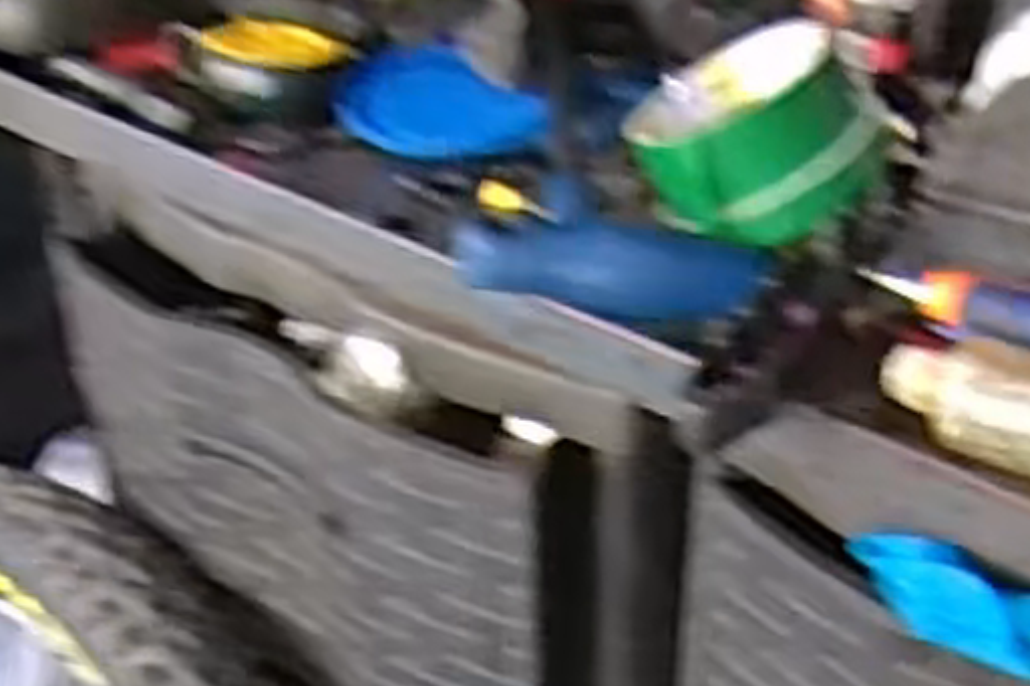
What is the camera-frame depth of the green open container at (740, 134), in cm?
61.3
